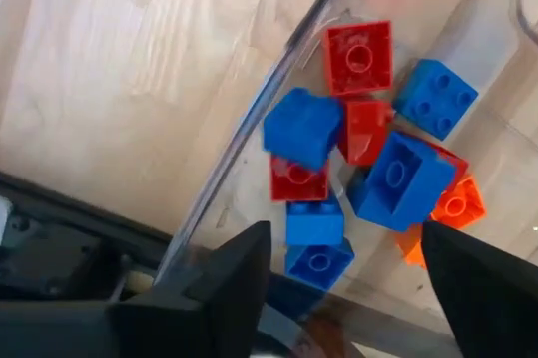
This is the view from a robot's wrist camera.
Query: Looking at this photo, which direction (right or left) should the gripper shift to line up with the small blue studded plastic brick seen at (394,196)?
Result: Right.
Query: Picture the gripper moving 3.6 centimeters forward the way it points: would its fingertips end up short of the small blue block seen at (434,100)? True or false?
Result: True.
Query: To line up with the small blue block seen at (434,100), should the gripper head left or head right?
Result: Right.
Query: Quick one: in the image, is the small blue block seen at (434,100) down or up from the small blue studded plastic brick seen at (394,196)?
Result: Up.
